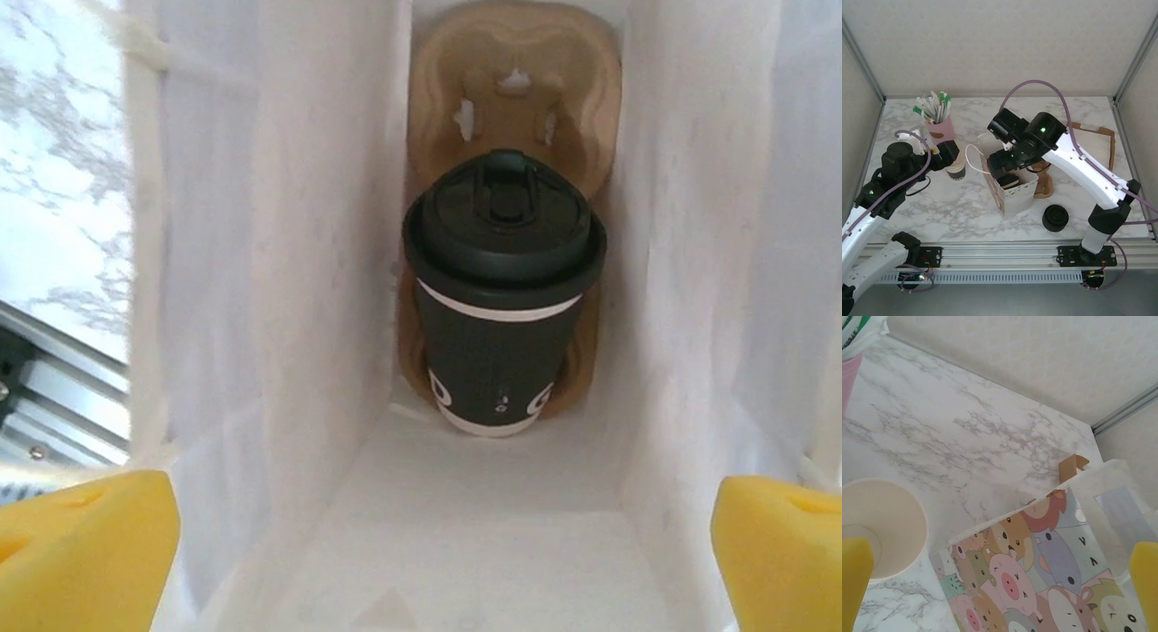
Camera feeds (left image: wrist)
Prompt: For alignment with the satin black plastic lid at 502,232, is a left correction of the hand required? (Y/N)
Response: N

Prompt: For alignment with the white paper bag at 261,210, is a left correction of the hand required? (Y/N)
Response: Y

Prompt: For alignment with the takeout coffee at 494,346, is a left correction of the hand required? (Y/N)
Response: N

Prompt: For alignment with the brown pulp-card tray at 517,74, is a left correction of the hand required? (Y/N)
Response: N

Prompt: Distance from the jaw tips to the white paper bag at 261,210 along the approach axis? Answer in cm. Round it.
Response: 8 centimetres

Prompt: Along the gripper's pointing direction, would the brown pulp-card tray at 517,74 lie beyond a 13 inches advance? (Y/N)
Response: N

